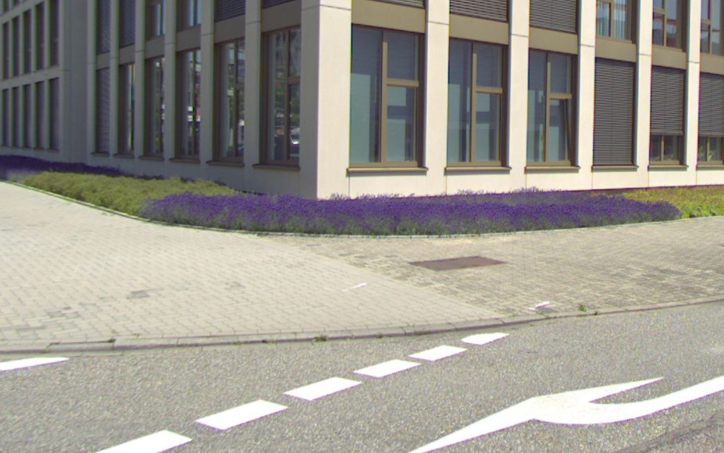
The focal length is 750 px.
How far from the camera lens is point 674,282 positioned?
30.0ft

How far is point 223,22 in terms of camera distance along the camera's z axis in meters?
19.2

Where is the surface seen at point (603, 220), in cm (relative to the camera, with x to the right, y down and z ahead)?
(474, -11, 1438)

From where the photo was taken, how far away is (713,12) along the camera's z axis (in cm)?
2361

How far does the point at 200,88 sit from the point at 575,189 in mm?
10431

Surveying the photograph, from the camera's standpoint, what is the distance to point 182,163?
70.8 ft

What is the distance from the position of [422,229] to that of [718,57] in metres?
16.5

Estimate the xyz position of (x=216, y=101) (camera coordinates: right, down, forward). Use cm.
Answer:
(-379, -318, 1996)

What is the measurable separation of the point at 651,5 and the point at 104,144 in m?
19.3

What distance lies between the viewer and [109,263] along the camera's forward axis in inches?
385

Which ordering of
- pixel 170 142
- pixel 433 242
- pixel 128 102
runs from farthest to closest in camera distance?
pixel 128 102, pixel 170 142, pixel 433 242

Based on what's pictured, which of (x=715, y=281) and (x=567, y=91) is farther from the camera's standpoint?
(x=567, y=91)

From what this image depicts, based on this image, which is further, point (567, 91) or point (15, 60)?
point (15, 60)

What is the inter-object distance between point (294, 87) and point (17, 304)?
10458mm

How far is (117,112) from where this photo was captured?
2668 centimetres

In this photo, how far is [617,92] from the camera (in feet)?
68.5

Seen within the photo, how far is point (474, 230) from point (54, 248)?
251 inches

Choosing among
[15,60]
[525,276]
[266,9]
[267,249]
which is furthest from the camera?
[15,60]

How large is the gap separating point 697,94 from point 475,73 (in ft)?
31.2

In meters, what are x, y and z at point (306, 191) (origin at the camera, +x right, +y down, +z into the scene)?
(-1.15, -0.72, 15.95)

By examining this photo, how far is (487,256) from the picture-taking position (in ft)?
34.5

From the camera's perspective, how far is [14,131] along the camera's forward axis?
4098 centimetres

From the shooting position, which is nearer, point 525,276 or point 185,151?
point 525,276
